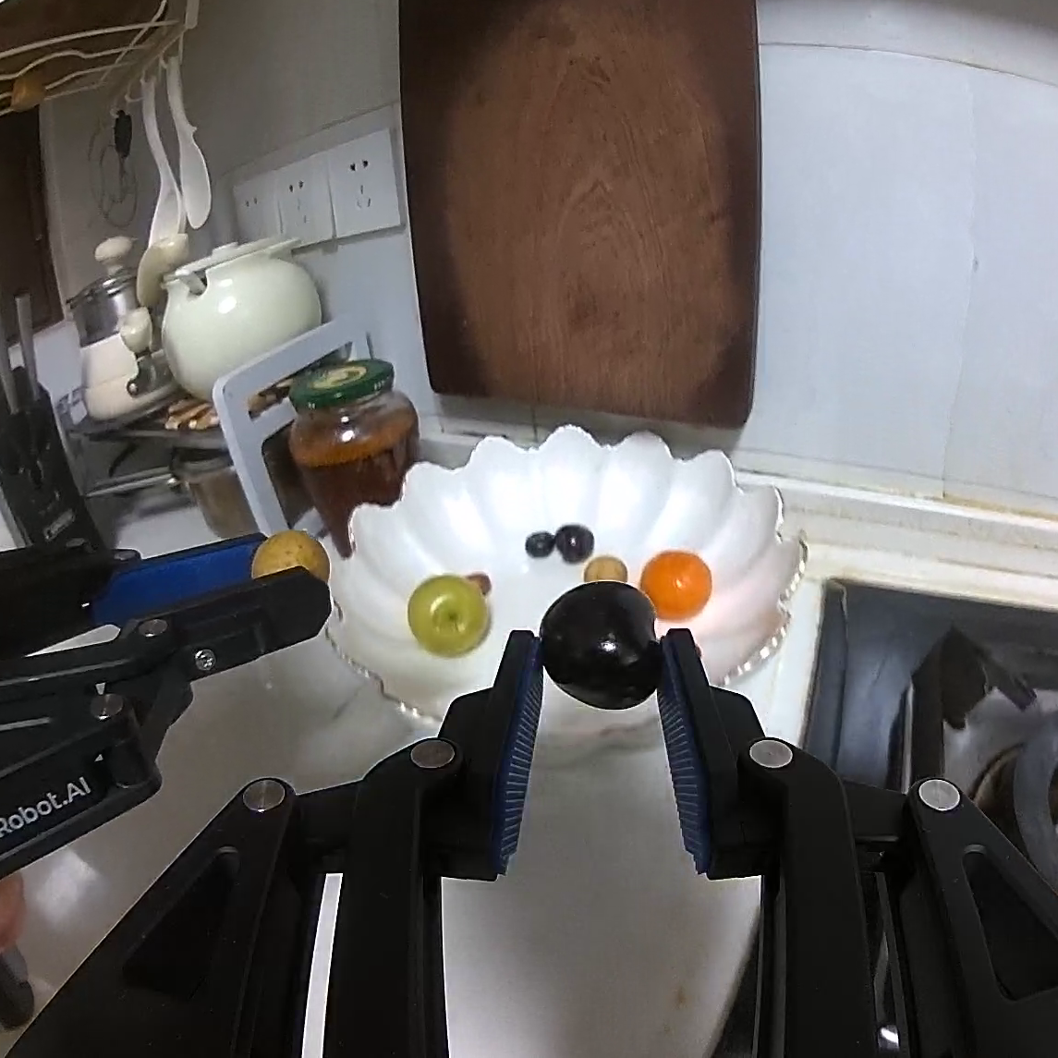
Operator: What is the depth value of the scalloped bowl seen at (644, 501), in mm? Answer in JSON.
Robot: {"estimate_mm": 431}
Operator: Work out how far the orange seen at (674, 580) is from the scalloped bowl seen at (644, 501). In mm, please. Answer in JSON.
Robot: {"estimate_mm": 105}
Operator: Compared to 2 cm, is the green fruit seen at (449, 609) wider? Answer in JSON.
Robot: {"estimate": true}
